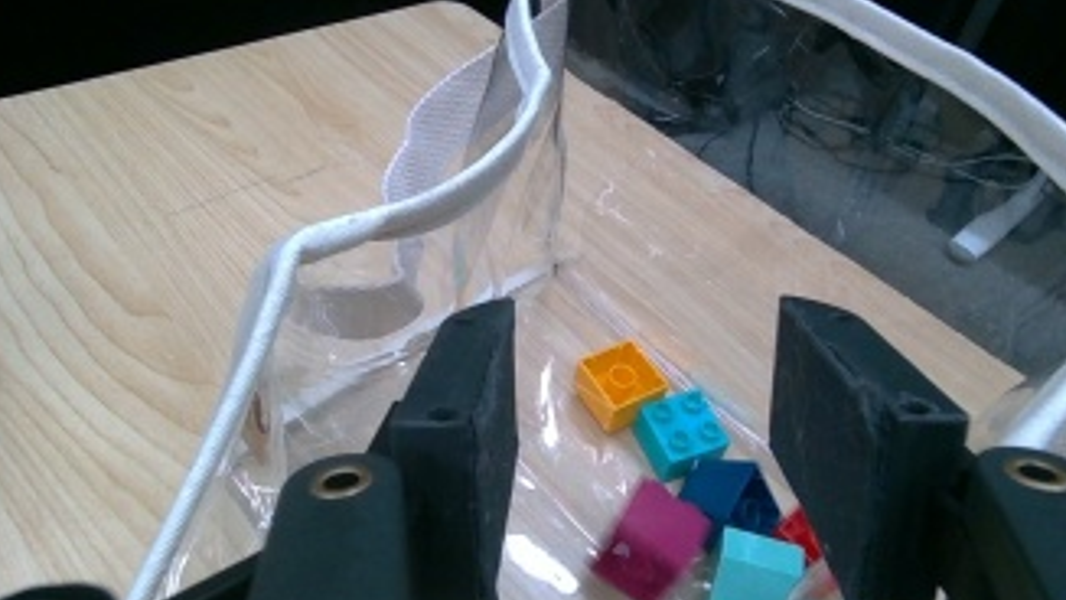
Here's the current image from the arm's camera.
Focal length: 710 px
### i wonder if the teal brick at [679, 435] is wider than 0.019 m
yes

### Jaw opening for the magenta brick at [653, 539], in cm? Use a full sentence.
The real-world width of the magenta brick at [653, 539] is close to 3.1 cm.

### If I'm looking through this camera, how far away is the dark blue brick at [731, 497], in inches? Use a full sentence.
From the viewpoint of this photo, the dark blue brick at [731, 497] is 11.3 in away.

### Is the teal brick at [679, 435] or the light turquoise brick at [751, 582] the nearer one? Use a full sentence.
Out of the teal brick at [679, 435] and the light turquoise brick at [751, 582], closest to the camera is the light turquoise brick.

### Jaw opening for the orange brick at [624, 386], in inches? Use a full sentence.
From the image, the width of the orange brick at [624, 386] is estimated at 1.5 in.

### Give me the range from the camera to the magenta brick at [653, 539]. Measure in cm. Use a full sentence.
The magenta brick at [653, 539] has a depth from the camera of 26.8 cm.

